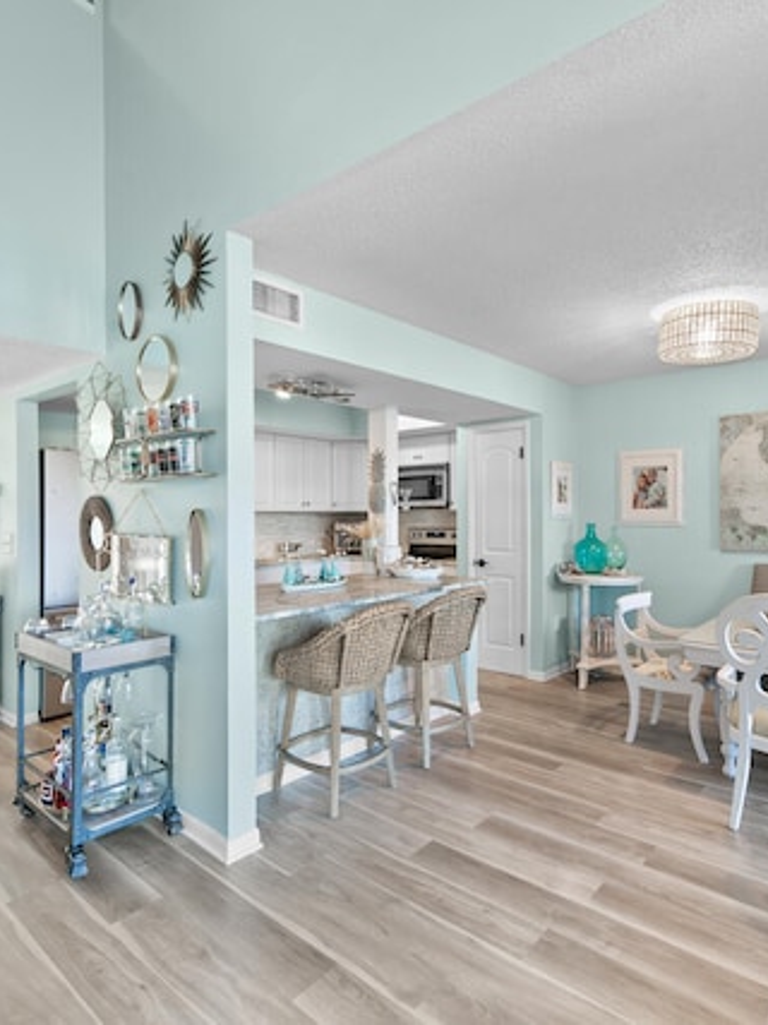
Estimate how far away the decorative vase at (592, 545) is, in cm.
491.8
